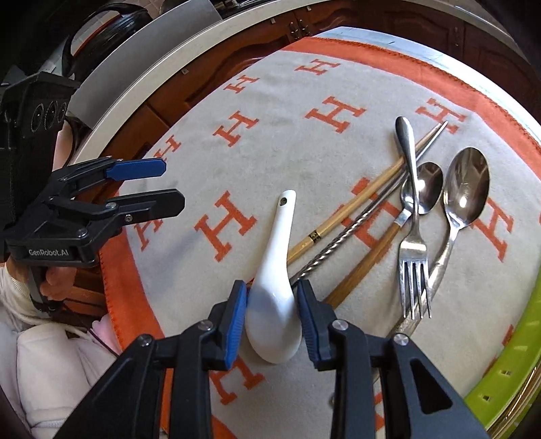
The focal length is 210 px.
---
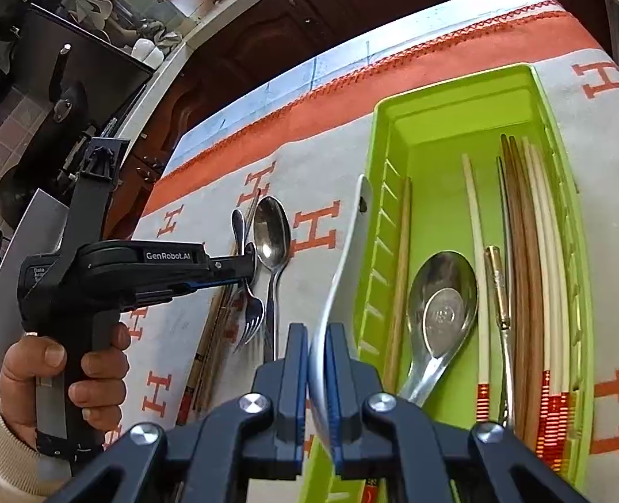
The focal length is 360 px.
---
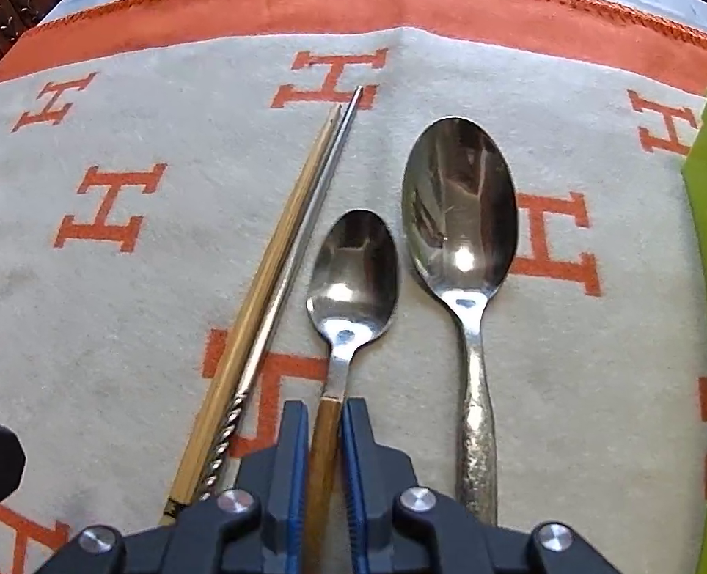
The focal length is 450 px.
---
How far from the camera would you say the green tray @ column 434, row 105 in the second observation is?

From the lens, the green tray @ column 434, row 105 in the second observation is about 22.0 cm away.

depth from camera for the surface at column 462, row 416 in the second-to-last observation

The depth at the surface at column 462, row 416 in the second-to-last observation is 15.0 cm.

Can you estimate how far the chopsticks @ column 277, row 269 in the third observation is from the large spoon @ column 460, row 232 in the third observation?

The Euclidean distance from the large spoon @ column 460, row 232 in the third observation to the chopsticks @ column 277, row 269 in the third observation measures 6.1 cm.

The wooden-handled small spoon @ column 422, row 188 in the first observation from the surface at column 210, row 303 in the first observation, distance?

The straight-line distance between the wooden-handled small spoon @ column 422, row 188 in the first observation and the surface at column 210, row 303 in the first observation is 17.4 cm.

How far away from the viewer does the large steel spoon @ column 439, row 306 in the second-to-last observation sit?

From where the picture was taken, the large steel spoon @ column 439, row 306 in the second-to-last observation is about 17.7 cm away.

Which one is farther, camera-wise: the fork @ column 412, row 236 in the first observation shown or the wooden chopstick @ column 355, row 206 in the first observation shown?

Of the two, the fork @ column 412, row 236 in the first observation shown and the wooden chopstick @ column 355, row 206 in the first observation shown, the farther is the wooden chopstick.

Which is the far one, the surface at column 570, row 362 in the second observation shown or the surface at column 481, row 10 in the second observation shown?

Of the surface at column 570, row 362 in the second observation shown and the surface at column 481, row 10 in the second observation shown, the one sitting further away is the surface at column 481, row 10 in the second observation shown.

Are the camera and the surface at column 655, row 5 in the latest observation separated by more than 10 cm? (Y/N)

Y

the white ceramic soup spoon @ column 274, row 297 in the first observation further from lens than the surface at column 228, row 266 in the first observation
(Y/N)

N

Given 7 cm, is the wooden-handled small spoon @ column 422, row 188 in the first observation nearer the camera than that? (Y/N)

N

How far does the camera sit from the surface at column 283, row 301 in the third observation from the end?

By my estimate, the surface at column 283, row 301 in the third observation from the end is 10.9 cm from the camera.

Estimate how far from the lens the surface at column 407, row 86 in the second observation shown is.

The estimated depth of the surface at column 407, row 86 in the second observation shown from the camera is 29.9 cm.

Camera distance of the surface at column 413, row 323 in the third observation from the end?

The surface at column 413, row 323 in the third observation from the end sits 9.3 cm from the camera.

